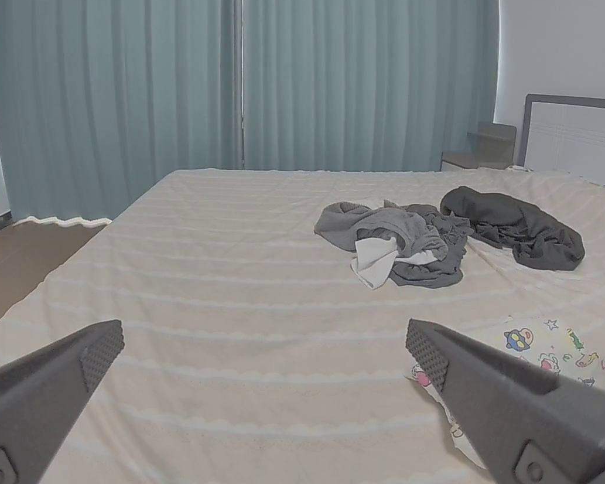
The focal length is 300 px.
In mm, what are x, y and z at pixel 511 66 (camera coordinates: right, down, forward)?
(1377, -1025, 1528)

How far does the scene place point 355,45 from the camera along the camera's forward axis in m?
1.460

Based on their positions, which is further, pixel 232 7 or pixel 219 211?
pixel 232 7

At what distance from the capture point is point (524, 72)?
143.8cm

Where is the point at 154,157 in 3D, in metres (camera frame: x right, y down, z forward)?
(-0.857, -0.465, 1.576)

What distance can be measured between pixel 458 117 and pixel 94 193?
2412mm

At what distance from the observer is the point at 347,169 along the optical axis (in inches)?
70.02

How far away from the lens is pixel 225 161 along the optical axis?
163.6 cm

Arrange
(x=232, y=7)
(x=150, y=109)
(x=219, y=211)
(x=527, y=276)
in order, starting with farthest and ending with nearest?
(x=150, y=109)
(x=232, y=7)
(x=219, y=211)
(x=527, y=276)

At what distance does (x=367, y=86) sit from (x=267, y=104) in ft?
1.925

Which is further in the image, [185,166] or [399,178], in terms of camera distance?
[185,166]

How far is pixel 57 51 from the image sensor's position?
117.0 centimetres

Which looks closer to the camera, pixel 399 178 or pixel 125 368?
pixel 125 368

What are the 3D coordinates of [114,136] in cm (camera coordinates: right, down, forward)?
(-109.1, -58.0, 147.7)

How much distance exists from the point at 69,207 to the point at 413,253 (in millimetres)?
2011

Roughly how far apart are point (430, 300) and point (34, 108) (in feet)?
7.117

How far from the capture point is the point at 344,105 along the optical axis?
1.603 metres

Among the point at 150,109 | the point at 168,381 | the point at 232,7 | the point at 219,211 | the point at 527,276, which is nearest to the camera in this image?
the point at 168,381

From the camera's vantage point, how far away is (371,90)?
158.6 centimetres

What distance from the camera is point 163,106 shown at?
4.764ft

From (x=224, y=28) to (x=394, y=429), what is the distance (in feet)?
5.695

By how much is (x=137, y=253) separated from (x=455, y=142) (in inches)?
78.16

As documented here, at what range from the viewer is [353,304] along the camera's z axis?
55.7cm
